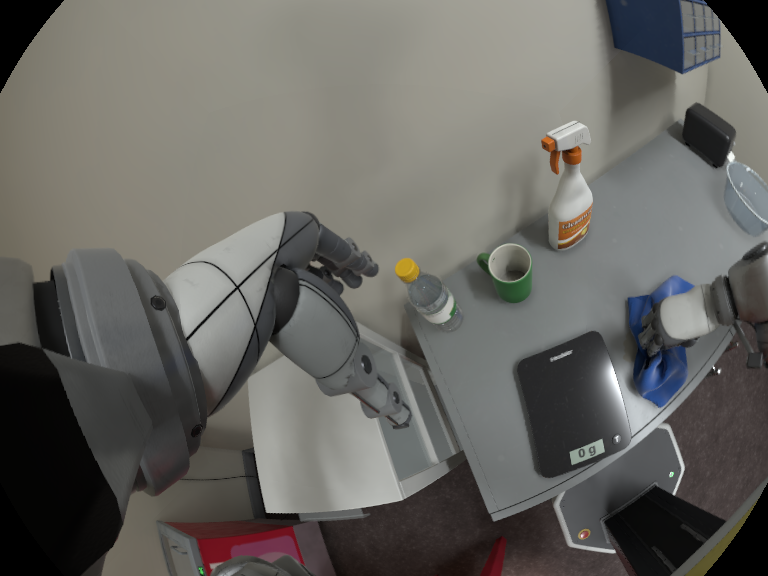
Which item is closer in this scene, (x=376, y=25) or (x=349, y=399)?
(x=376, y=25)

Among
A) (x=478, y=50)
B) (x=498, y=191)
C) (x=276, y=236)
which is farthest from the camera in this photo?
(x=498, y=191)

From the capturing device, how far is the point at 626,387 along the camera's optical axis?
27.9cm

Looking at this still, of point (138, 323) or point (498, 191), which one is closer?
point (138, 323)

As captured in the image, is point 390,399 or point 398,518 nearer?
point 390,399

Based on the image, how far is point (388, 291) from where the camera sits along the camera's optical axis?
1.856 ft

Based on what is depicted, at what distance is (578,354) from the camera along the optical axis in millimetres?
342

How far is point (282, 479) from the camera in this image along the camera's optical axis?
44.5cm

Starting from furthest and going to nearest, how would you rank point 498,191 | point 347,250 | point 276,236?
point 498,191 → point 347,250 → point 276,236

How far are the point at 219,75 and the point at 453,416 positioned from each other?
2.040ft

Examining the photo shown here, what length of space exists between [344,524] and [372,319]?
1.401 meters

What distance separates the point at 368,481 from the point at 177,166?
1.862 feet

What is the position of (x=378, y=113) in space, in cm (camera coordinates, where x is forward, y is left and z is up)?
(28.1, 0.7, 22.4)

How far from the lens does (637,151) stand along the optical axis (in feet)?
1.309

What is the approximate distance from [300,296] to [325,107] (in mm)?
284

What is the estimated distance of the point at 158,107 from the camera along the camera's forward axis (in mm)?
169

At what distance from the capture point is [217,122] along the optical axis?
8.69 inches

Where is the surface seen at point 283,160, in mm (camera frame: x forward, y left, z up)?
(292, 131, 166)

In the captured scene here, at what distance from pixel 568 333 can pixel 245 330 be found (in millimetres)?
494

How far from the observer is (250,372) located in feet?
0.214

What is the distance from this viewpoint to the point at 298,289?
8.7 centimetres

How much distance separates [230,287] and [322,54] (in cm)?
30.1

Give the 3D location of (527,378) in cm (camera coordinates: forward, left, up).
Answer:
(37.5, -24.3, -15.3)
